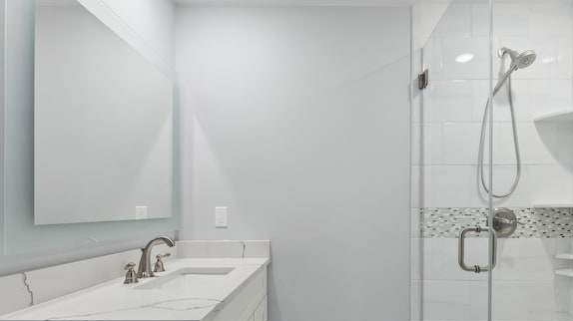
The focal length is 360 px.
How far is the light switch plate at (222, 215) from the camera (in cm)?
216.0
